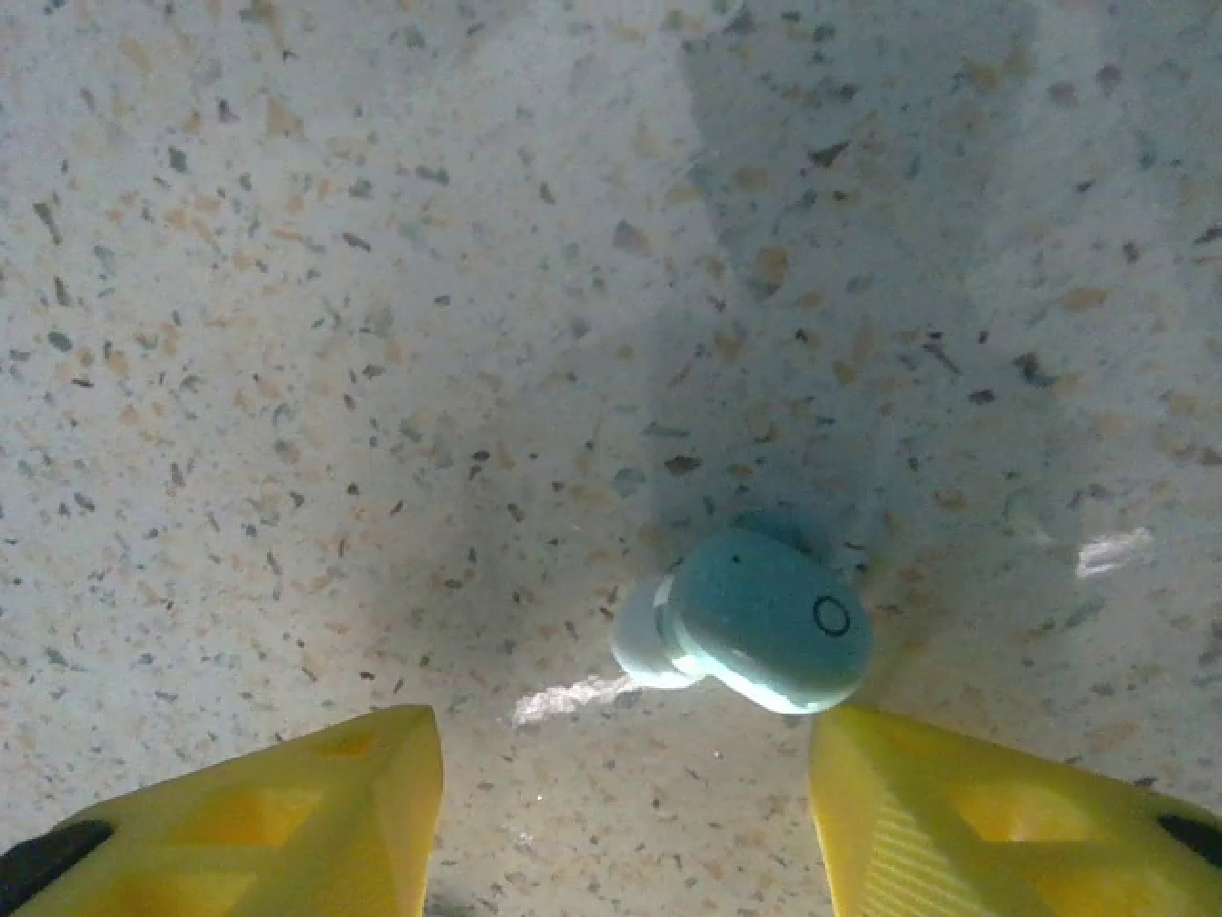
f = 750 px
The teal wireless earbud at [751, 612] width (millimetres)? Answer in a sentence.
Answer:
From the image, the width of the teal wireless earbud at [751, 612] is estimated at 16mm.
